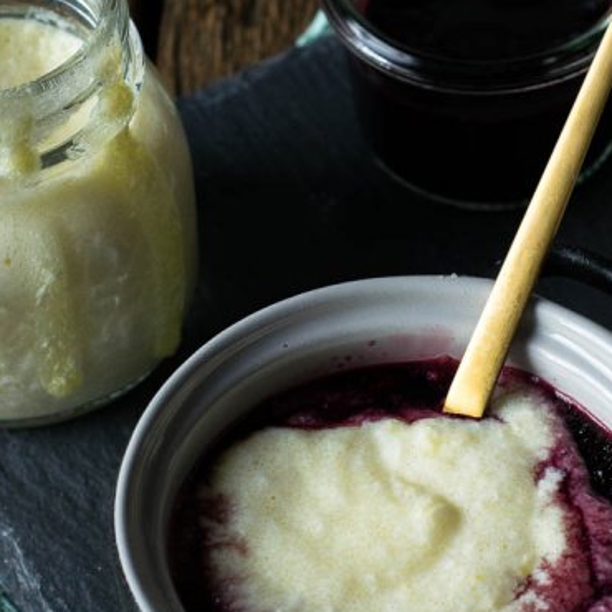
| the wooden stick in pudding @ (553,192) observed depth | 0.557 m. |
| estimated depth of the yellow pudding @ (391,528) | 0.524 m. |
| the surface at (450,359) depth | 0.558 m. |
